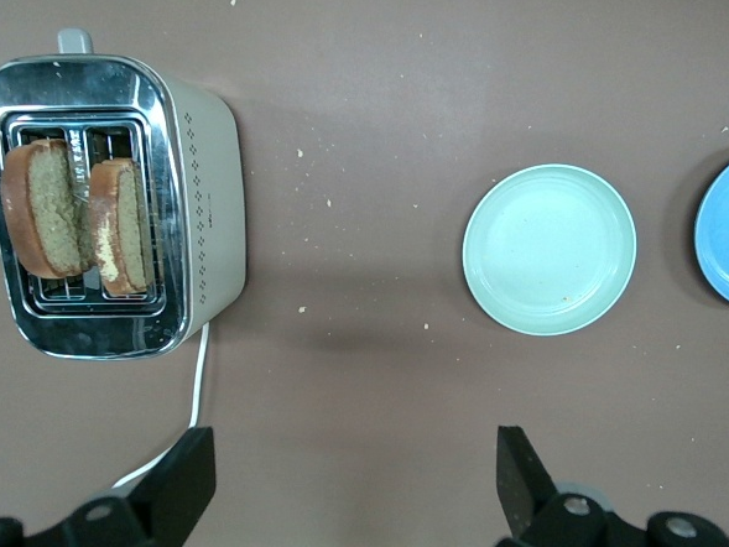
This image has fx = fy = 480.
Query: Which side of the photo is the toaster at <115, 108> on, left or right? Return JSON.
Result: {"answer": "left"}
Query: To move the toaster at <115, 108> toward the middle of the image, do I slide it right or left? Return JSON.
Result: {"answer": "right"}
Query: Which side of the frame should the arm head for if it wants to touch the bread slice at <120, 243>: right or left? Return JSON.
Result: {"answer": "left"}
